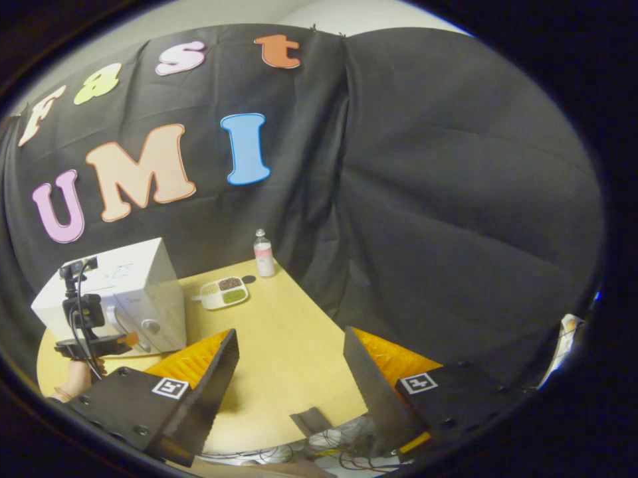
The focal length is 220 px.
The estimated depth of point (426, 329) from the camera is 71.8 cm.
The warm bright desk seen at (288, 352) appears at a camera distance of 42.4 cm.
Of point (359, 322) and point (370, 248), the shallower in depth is point (370, 248).
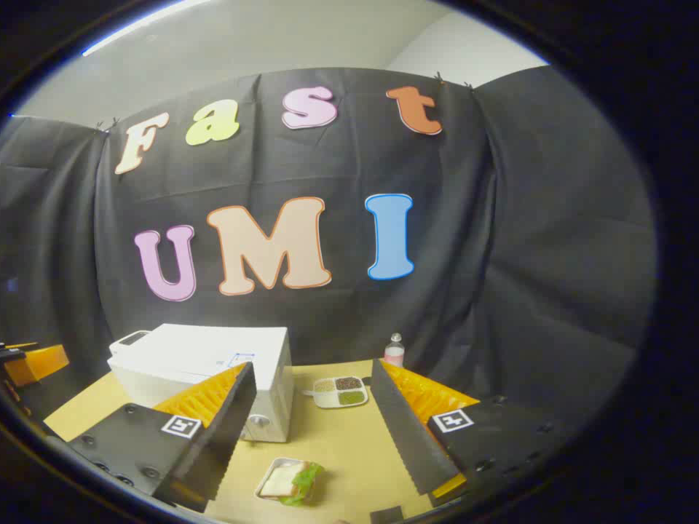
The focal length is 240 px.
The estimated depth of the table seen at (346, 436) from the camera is 41.2 cm.
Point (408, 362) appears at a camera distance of 81.0 cm.
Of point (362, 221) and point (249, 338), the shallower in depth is point (249, 338).
